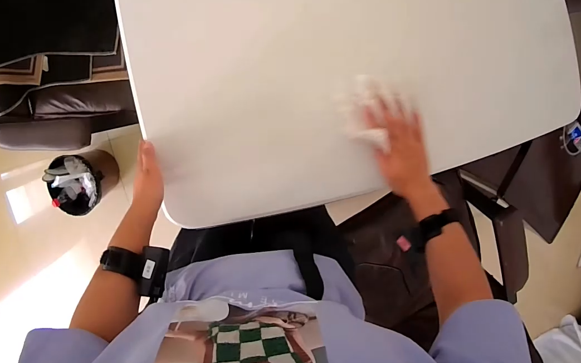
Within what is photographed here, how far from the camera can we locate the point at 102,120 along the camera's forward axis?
31.24 inches

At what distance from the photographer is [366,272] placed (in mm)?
945

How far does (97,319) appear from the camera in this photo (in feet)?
1.162

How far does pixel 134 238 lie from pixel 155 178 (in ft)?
0.307

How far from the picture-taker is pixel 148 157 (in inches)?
18.75

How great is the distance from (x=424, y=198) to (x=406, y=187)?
0.119 ft

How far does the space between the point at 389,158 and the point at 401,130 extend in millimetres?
54

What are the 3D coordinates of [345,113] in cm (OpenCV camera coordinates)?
(9.3, -11.0, 55.4)

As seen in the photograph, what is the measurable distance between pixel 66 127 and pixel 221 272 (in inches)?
18.61

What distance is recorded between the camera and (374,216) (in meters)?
0.983

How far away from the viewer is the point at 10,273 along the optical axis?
1781 millimetres

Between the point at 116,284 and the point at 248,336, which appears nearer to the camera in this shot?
the point at 248,336

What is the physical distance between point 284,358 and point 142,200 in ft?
1.009

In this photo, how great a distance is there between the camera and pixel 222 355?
0.781 feet

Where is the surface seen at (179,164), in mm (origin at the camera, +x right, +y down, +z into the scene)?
(-197, -29, 585)

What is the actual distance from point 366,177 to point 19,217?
4753 millimetres

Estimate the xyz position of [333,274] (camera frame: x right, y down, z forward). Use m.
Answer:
(0.066, 0.140, 0.496)

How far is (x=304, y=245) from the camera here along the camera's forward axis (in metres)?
0.516

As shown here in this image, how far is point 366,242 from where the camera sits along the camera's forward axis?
0.979m
